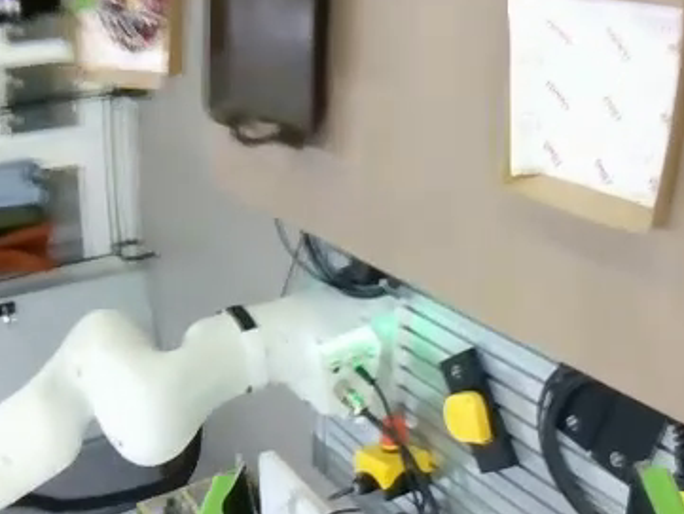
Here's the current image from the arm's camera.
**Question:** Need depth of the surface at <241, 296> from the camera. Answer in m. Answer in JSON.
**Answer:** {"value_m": 3.071}

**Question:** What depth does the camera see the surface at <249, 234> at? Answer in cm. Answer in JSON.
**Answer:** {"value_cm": 289.3}

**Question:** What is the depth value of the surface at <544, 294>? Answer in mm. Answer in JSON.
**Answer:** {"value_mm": 496}

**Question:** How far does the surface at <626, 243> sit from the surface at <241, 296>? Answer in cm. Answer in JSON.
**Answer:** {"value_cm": 272.7}

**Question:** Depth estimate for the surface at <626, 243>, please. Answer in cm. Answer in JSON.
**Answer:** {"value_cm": 42.7}

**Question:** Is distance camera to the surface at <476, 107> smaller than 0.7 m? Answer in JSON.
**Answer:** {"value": true}

